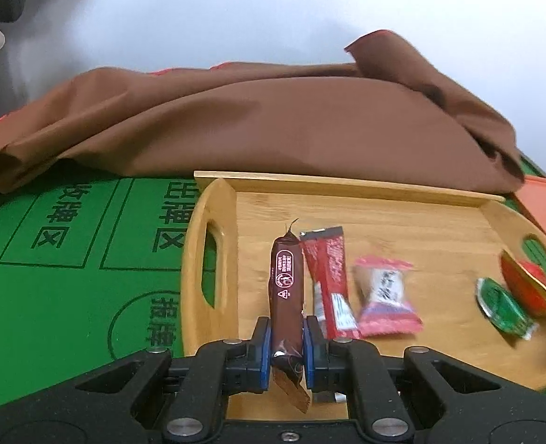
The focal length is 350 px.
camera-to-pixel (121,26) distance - 71.2 cm.
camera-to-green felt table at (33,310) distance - 21.7 cm.
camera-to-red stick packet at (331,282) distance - 24.3 cm.
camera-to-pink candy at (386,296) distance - 22.6 cm.
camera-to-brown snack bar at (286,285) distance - 15.4 cm.
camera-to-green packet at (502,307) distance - 23.2 cm.
